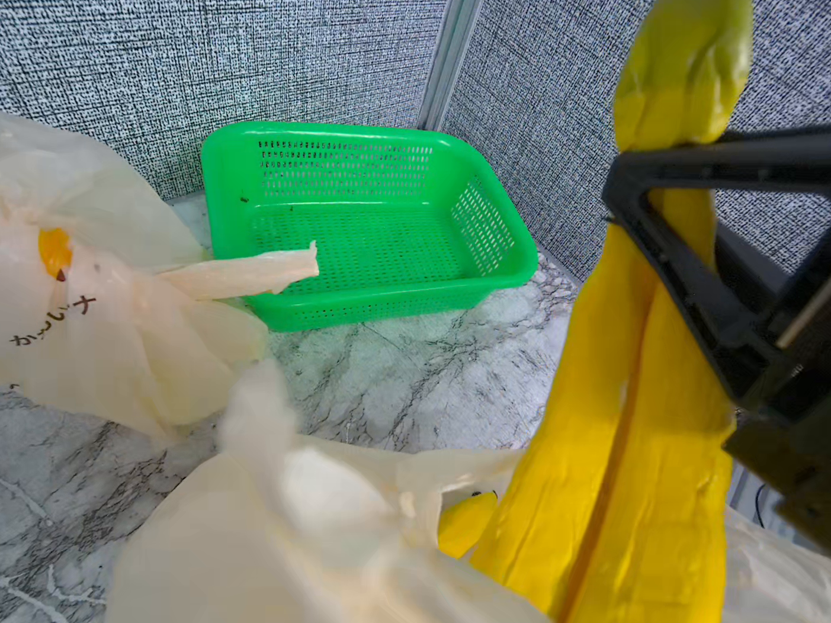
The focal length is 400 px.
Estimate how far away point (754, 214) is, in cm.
50.4
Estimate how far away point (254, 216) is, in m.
0.518
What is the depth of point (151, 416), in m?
0.273
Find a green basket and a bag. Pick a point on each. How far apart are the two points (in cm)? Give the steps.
Green basket: pixel (400, 205), depth ≈ 60.4 cm
Bag: pixel (49, 279), depth ≈ 20.5 cm
Offset in the image plane ≈ 25.2 cm
Depth offset = 60.4 - 20.5 = 39.9 cm
Distance = sqrt(offset in the image plane^2 + depth offset^2) = sqrt(25.2^2 + 39.9^2) = 47.2 cm
